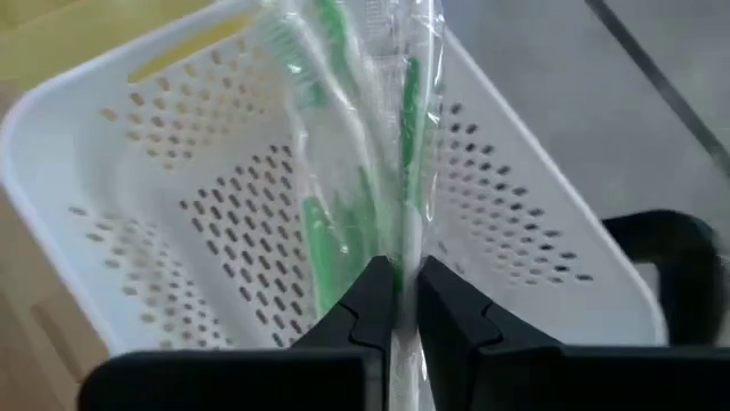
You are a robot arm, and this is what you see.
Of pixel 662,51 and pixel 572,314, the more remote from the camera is pixel 662,51.
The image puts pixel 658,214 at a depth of 22.2 centimetres.
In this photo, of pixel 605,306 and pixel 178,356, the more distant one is pixel 605,306.
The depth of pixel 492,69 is 125.0 centimetres.
